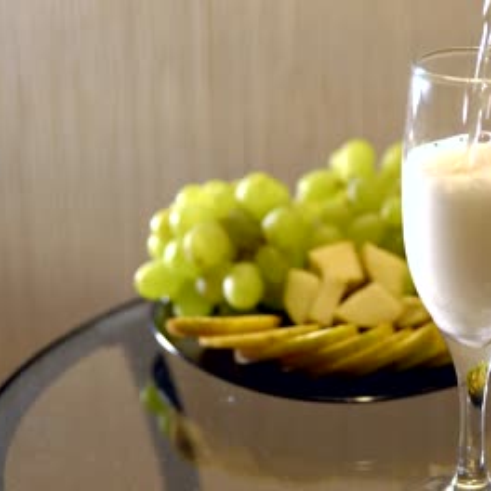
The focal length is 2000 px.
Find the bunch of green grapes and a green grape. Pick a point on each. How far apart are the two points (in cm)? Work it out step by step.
Bunch of green grapes: pixel (287, 225), depth ~ 95.8 cm
Green grape: pixel (261, 194), depth ~ 98.3 cm
Difference in the image plane ~ 2.1 cm
Depth difference = 98.3 - 95.8 = 2.5 cm
Distance = sqrt(difference in the image plane**2 + depth difference**2) = sqrt(2.1**2 + 2.5**2) = 3.3 cm
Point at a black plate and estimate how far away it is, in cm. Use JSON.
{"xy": [322, 385], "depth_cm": 89.7}
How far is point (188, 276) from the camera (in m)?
0.959
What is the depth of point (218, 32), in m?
1.245
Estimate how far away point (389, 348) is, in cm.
90.4
